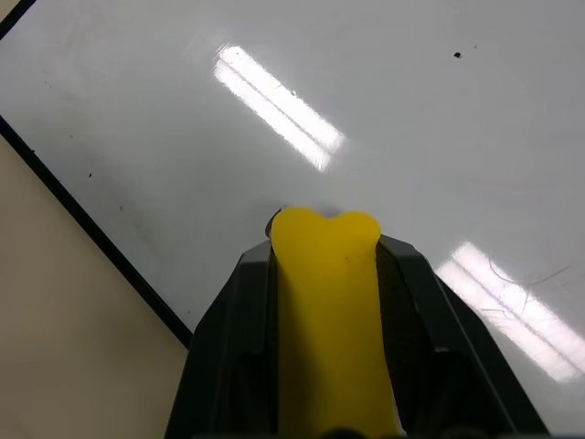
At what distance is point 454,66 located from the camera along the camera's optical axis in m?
0.123

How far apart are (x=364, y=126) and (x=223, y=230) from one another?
0.196ft

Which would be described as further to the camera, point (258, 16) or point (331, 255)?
point (258, 16)

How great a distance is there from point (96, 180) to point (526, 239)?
146 mm

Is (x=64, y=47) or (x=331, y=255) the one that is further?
(x=64, y=47)

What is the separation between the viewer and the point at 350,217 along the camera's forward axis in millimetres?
98

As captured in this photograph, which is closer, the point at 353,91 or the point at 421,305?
the point at 421,305

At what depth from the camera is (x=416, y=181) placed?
0.394ft

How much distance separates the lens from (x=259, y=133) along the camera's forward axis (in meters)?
0.127

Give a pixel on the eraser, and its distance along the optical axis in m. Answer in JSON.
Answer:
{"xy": [327, 303], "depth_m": 0.087}

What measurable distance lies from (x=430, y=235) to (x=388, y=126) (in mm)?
39

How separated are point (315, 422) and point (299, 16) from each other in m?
0.129

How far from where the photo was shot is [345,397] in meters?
0.081

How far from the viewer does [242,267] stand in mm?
80

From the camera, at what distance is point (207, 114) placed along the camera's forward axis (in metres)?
0.129

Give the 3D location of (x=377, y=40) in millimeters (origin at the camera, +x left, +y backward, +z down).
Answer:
(-31, -126, -63)

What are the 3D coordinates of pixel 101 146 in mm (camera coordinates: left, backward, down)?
(68, -130, -26)

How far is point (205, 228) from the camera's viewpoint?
122mm
